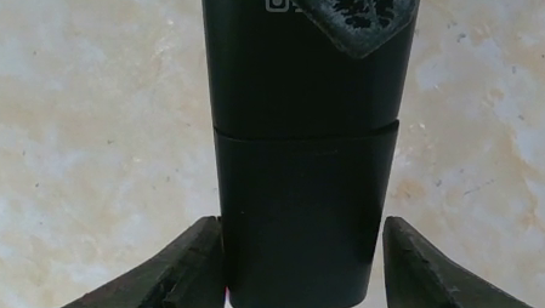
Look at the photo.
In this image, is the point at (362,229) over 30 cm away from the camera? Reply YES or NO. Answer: NO
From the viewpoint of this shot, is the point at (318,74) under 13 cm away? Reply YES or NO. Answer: YES
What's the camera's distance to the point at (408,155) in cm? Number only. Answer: 23.7
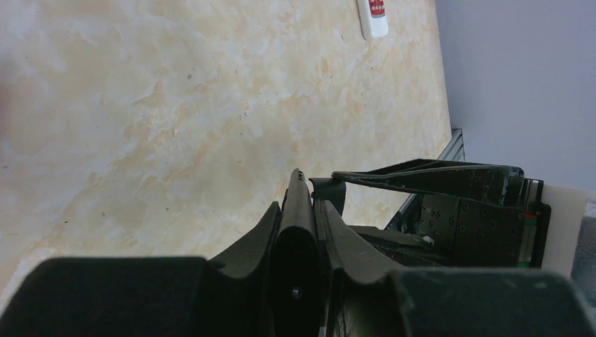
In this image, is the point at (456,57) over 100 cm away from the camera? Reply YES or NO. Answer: NO
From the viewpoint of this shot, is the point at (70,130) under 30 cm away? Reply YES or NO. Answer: YES
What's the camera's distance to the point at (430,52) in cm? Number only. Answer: 62.7
